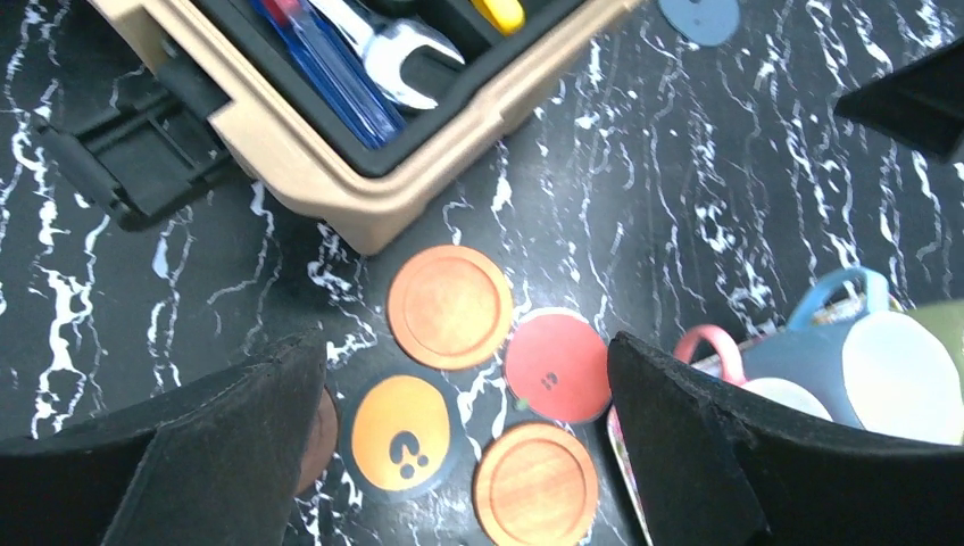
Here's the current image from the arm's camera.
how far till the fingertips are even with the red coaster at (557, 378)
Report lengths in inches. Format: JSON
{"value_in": 3.6}

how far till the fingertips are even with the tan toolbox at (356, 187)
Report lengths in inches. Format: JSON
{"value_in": 2.2}

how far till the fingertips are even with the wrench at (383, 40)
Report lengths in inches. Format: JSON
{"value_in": 6.3}

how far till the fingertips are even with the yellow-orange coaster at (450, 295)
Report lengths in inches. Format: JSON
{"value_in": 5.3}

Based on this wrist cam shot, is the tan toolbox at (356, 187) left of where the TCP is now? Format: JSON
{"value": true}

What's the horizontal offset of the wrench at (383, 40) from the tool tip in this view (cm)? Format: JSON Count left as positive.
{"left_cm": 4.1}

